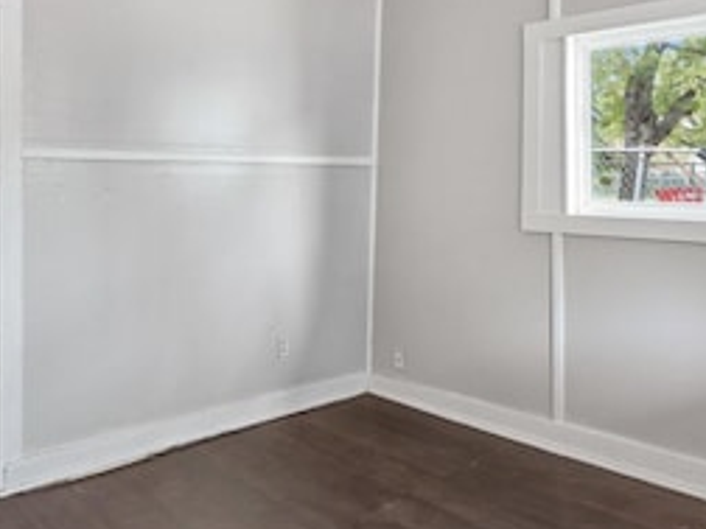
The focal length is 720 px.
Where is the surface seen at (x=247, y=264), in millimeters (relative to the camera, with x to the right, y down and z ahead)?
(-593, -21, 3982)

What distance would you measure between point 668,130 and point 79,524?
10.1 ft

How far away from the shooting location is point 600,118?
3.68m

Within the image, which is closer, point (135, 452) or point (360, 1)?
point (135, 452)

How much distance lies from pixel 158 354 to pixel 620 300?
2.24 metres

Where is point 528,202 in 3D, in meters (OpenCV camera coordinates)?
(0.88, -0.34, 3.77)

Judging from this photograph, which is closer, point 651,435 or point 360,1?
point 651,435

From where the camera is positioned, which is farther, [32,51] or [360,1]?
[360,1]

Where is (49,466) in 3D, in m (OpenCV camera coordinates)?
(-1.36, 0.87, 3.27)

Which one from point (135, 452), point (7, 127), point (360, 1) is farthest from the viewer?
point (360, 1)

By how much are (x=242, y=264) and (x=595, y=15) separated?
2.19 meters

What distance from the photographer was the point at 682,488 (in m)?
3.37

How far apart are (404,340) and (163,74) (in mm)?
2104

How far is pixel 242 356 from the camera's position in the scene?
3994 millimetres

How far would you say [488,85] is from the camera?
12.8ft

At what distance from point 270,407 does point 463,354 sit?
111 cm

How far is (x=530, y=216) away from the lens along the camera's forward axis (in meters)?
3.76

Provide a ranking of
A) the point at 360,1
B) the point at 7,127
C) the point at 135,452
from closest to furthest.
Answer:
the point at 7,127
the point at 135,452
the point at 360,1

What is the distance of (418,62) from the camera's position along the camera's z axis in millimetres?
4235

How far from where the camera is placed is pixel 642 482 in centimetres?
345

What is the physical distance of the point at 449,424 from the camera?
4142 mm

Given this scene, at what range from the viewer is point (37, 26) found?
9.97ft

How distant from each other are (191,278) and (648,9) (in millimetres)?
2532
